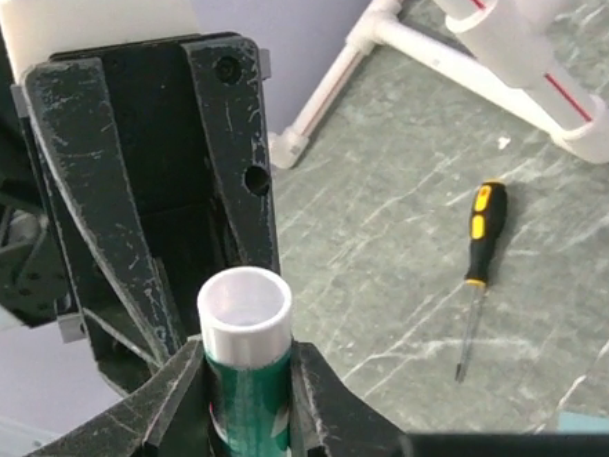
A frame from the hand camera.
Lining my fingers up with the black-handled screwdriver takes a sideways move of 17.1 cm right.
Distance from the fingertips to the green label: 1.7 cm.
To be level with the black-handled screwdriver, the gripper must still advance 26.1 cm.
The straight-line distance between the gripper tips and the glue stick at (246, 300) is 2.7 cm.
